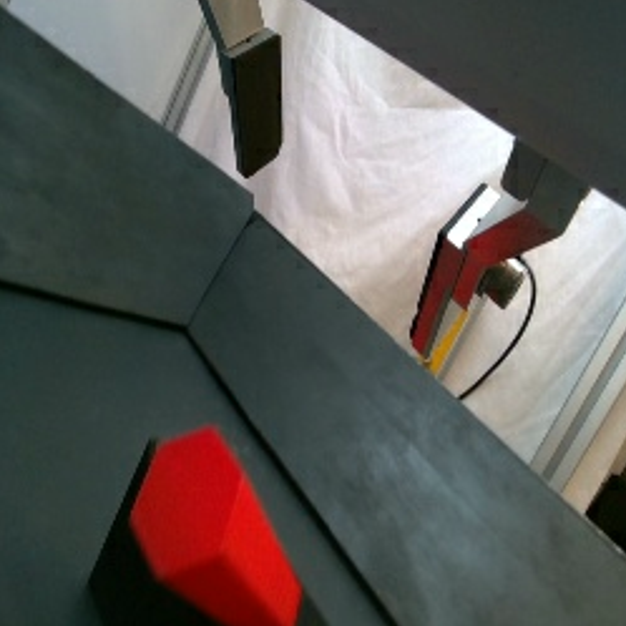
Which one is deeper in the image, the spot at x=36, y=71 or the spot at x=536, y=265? the spot at x=536, y=265
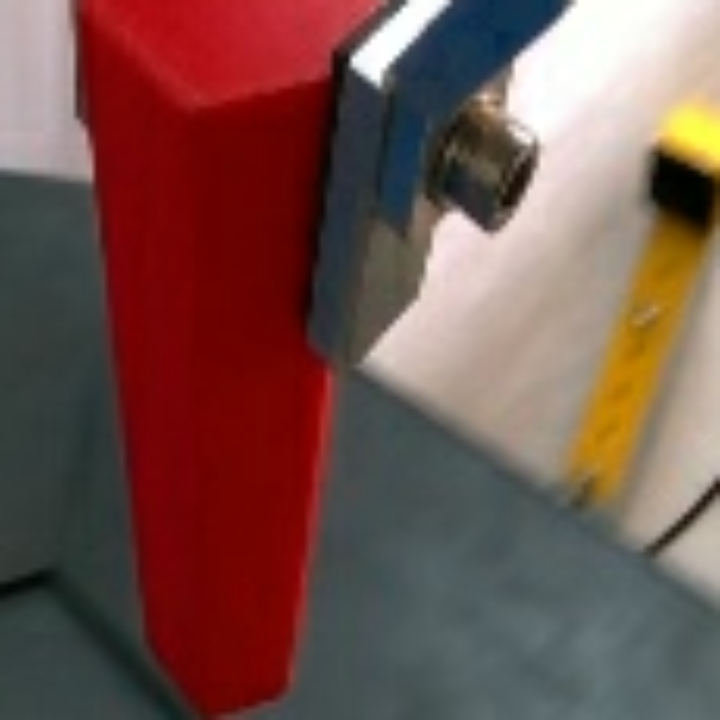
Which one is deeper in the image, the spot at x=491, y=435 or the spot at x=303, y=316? the spot at x=491, y=435
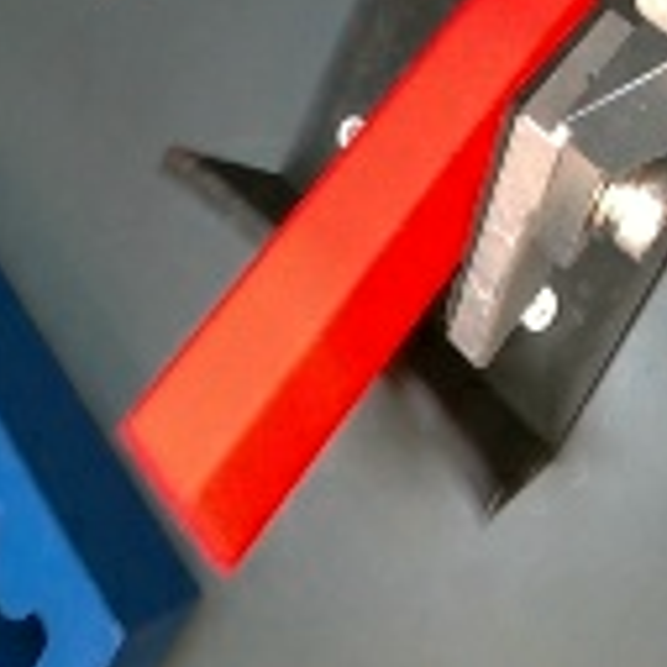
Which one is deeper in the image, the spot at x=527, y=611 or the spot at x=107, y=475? the spot at x=107, y=475
